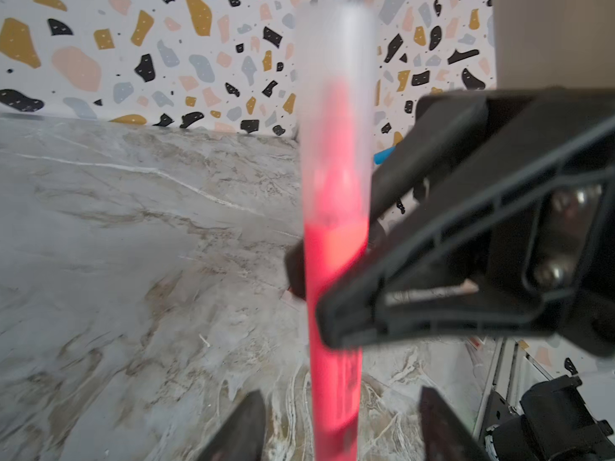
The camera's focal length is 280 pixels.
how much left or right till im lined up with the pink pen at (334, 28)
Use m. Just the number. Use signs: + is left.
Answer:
0.002
